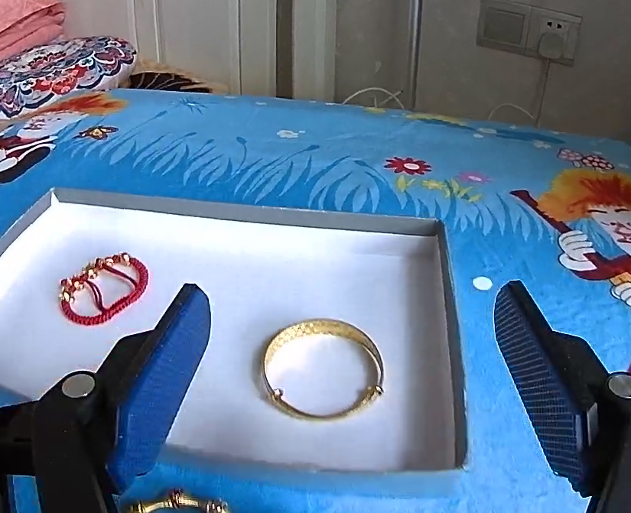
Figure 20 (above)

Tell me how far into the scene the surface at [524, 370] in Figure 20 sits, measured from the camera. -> It's about 9.4 cm away.
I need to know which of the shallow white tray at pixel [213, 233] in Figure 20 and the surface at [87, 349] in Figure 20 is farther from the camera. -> The shallow white tray at pixel [213, 233] in Figure 20 is farther.
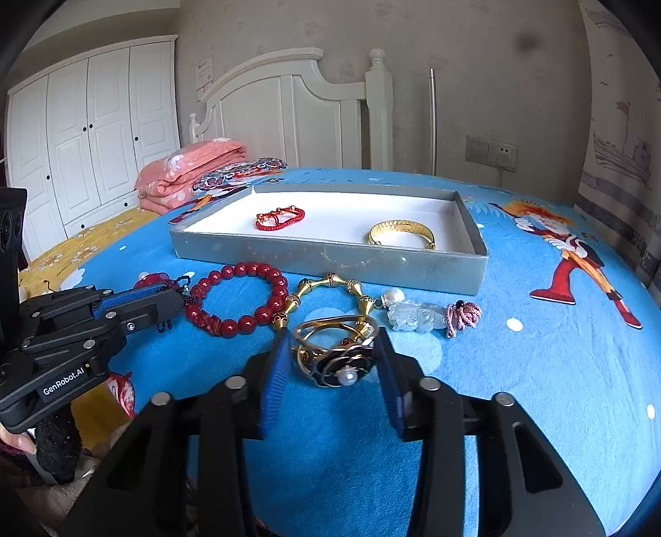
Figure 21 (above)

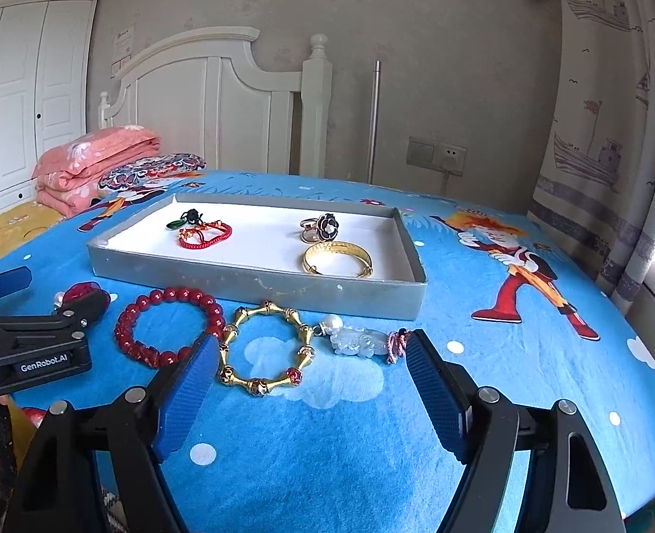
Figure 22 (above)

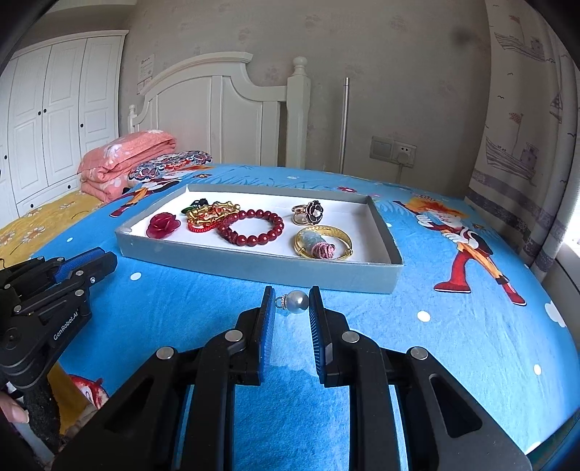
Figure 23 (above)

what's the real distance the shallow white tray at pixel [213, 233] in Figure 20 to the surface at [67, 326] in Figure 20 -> Approximately 11.8 cm.
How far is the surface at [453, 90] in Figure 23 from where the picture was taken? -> It's roughly 51.4 cm from the lens.
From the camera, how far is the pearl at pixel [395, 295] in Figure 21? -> I'd say 15.5 cm.
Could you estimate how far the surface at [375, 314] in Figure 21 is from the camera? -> It's roughly 15.8 cm from the lens.
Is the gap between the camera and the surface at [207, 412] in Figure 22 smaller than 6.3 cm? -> no
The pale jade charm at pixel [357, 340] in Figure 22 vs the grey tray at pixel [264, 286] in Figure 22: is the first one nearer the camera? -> yes
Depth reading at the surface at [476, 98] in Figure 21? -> Estimated at 57.2 cm.
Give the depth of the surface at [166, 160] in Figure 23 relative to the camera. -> The surface at [166, 160] in Figure 23 sits about 77.1 cm away.
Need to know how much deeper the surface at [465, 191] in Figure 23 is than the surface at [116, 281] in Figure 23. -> Approximately 48.4 cm.
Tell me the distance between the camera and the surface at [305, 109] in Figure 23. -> 78.3 cm.
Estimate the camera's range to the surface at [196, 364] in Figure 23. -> About 6.6 cm from the camera.
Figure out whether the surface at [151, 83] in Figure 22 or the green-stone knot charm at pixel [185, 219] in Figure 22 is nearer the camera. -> The green-stone knot charm at pixel [185, 219] in Figure 22, it seems.
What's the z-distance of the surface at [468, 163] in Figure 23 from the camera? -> 61.0 cm.
